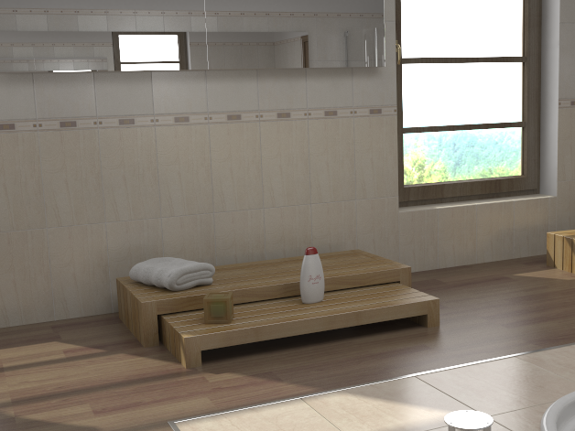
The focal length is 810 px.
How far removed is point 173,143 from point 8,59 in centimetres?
94

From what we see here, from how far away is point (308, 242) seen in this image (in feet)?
16.1

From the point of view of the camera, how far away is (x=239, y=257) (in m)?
4.74

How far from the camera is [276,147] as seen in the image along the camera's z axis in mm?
4749

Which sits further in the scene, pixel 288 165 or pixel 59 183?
pixel 288 165

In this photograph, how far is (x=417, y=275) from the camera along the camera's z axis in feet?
16.7

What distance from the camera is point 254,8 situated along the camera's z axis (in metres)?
4.52

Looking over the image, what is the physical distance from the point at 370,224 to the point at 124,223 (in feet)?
4.99

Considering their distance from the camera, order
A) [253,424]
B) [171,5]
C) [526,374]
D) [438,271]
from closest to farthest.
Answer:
[253,424] → [526,374] → [171,5] → [438,271]

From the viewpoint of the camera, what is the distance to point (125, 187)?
4.44m

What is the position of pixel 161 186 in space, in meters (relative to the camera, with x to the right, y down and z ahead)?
(-0.69, -0.16, 4.52)

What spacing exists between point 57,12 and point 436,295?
99.0 inches

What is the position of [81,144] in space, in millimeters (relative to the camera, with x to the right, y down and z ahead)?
(-1084, -374, 4331)

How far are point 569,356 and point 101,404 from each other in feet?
6.38

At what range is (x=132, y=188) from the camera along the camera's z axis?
14.6 feet

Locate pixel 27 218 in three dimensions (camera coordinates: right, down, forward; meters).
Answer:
(-1.35, 0.02, 4.27)

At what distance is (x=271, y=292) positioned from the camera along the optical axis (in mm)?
4032

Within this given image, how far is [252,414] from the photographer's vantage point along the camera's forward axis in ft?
9.61

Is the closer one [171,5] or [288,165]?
[171,5]

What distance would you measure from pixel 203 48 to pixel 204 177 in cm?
70

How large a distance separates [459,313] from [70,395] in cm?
200

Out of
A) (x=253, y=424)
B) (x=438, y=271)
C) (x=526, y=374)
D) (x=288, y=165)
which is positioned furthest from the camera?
(x=438, y=271)

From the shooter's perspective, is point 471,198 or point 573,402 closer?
point 573,402
